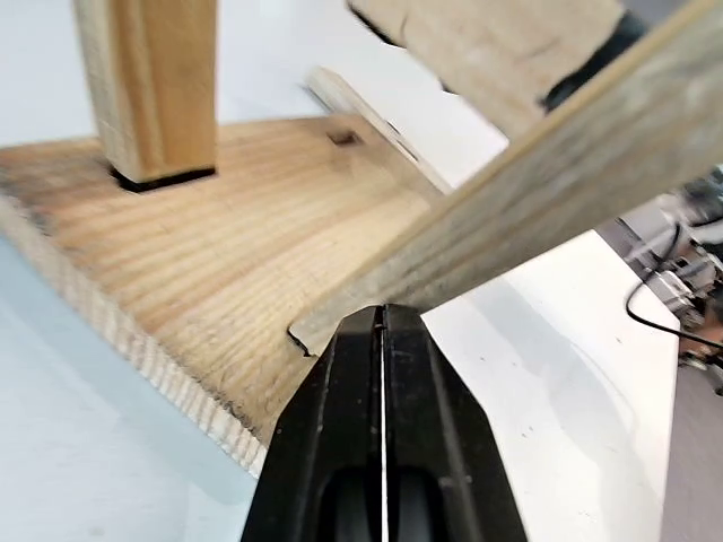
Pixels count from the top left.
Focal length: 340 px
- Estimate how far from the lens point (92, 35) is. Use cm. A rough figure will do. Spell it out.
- ten centimetres
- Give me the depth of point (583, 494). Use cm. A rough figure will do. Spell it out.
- twenty centimetres
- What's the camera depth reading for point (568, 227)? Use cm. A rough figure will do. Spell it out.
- seven centimetres
